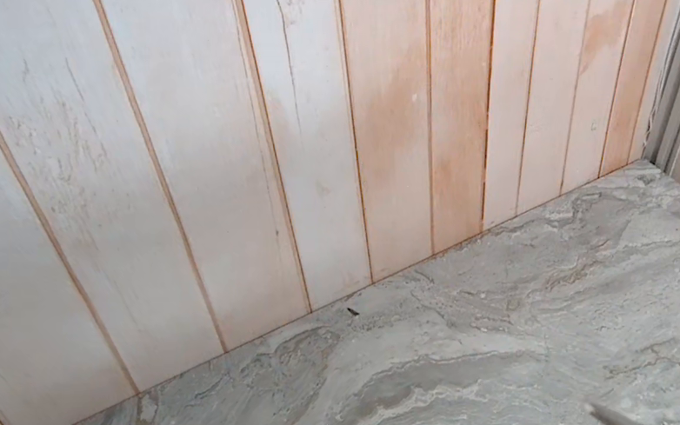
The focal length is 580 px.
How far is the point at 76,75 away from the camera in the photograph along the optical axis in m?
0.392

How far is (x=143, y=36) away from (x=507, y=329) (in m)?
0.331

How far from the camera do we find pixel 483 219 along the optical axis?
1.966 ft

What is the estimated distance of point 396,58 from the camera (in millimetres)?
468

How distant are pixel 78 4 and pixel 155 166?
0.094 m

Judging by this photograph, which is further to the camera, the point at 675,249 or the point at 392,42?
the point at 675,249

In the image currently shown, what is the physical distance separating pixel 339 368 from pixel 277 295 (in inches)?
3.06

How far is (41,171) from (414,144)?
25.1 cm

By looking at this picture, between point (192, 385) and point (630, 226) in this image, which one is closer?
point (192, 385)

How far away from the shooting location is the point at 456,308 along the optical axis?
0.530 metres

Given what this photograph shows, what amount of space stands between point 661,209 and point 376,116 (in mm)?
355

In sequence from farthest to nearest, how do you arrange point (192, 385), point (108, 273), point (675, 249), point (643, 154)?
1. point (643, 154)
2. point (675, 249)
3. point (192, 385)
4. point (108, 273)

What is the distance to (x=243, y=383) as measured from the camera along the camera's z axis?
1.632 ft

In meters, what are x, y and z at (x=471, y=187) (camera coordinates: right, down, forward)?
(0.128, -0.023, 0.567)

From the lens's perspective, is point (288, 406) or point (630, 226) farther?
point (630, 226)

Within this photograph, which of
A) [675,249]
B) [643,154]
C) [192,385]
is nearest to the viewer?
[192,385]

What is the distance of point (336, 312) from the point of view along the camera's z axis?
54.1 centimetres

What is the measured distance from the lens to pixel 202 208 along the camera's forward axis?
0.460m

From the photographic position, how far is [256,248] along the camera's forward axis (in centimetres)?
49.4

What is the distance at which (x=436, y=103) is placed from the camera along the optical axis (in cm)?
50.4

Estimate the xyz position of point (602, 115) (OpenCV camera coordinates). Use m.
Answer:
(0.282, -0.103, 0.604)

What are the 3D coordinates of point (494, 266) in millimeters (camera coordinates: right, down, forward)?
(151, 49, 565)

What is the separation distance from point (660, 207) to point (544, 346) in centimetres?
25.1
